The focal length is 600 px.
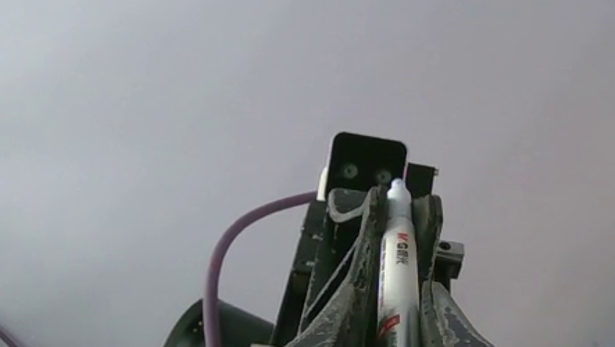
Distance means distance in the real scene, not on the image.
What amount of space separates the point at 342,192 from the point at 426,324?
17.4 centimetres

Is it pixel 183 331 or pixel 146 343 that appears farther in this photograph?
pixel 146 343

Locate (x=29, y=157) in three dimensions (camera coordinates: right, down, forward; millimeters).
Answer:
(-322, -17, 774)

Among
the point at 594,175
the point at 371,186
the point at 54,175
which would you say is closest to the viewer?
the point at 371,186

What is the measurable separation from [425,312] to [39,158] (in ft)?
2.42

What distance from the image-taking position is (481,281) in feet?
2.45

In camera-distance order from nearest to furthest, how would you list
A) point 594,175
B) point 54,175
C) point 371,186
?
point 371,186 → point 594,175 → point 54,175

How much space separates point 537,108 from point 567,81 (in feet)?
0.17

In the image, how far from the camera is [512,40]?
71.8cm

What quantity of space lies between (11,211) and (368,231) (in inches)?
28.08

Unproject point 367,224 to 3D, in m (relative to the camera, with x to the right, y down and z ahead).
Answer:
(0.018, 0.015, 0.172)

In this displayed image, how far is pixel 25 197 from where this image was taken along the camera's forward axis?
77.9cm

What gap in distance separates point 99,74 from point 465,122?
0.44m

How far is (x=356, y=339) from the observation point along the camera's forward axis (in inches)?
4.42

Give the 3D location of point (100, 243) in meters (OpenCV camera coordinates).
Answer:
(-0.247, 0.087, 0.779)

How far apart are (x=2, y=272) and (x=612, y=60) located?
2.617 ft

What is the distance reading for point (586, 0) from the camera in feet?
2.32

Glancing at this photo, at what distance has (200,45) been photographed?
29.41 inches

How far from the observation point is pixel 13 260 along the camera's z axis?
2.586 ft

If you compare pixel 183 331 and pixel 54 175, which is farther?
pixel 54 175

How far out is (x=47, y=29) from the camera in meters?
0.76

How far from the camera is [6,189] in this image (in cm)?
78.0

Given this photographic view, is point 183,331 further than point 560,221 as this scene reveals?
No
